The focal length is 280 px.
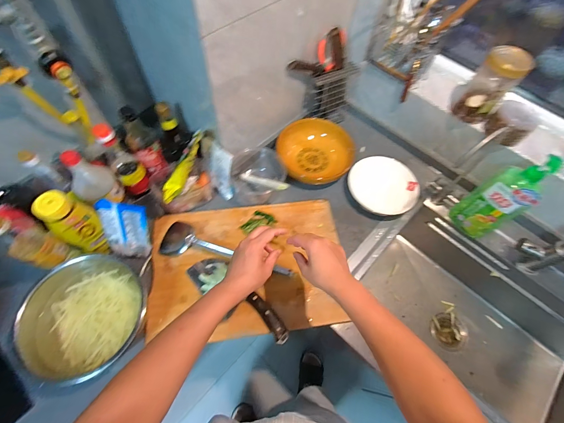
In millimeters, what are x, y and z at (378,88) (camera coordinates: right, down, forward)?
(302, -383, 875)

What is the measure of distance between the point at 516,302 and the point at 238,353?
46.73 inches

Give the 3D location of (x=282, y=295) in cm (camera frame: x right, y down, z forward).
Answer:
(0.2, 20.4, 68.3)

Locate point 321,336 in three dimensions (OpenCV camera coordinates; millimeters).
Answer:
(186, 580, 1318)

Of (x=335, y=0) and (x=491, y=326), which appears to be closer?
(x=335, y=0)

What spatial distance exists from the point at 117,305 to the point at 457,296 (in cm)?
99.8

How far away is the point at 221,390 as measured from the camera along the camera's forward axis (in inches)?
48.88

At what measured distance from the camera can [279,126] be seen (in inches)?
34.17

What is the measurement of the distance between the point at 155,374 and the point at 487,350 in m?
0.961

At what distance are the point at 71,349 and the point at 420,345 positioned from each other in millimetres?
654

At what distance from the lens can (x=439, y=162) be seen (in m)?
0.869

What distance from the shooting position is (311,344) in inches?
51.84

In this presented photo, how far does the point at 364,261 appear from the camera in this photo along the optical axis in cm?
74.9

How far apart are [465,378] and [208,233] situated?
2.818ft

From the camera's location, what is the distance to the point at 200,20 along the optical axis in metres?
0.459

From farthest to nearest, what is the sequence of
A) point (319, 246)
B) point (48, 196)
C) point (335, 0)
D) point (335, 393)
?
point (335, 393), point (335, 0), point (48, 196), point (319, 246)

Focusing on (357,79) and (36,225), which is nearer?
(36,225)

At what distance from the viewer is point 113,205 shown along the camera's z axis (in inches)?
25.04

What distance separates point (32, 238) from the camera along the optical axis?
57.2cm

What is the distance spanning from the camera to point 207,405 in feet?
3.962

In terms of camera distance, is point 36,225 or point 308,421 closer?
point 308,421

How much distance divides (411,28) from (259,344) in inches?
52.27

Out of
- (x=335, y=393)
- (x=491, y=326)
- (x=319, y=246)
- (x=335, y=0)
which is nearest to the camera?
(x=319, y=246)
